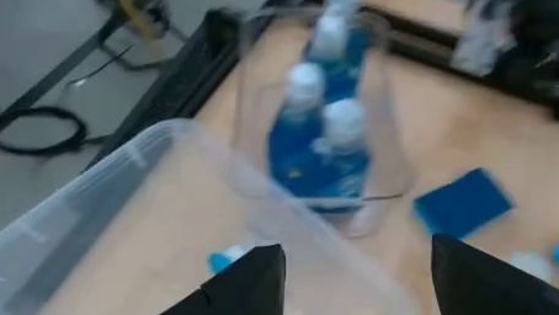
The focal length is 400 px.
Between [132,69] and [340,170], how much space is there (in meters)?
1.600

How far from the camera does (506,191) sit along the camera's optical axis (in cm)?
45.0

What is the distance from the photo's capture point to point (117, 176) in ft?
1.027

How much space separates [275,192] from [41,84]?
5.722ft

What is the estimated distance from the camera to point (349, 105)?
1.011 ft

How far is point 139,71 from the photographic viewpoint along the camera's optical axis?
5.716 feet

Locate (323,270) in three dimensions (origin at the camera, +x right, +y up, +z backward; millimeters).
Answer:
(46, -116, -403)

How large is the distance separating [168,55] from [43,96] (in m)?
0.507

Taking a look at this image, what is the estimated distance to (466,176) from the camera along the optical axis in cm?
44.9

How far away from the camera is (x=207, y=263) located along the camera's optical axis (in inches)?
16.15

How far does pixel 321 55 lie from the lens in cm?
37.5

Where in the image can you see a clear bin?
(68,238)

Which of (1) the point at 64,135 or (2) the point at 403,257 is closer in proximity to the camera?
(2) the point at 403,257

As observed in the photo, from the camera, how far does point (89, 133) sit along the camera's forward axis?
61.59 inches

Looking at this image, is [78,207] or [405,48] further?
[405,48]

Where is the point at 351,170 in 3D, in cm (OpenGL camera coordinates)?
(6.4, -1.2, -34.9)

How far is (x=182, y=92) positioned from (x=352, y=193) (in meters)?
0.282

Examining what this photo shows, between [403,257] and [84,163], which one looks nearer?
[403,257]
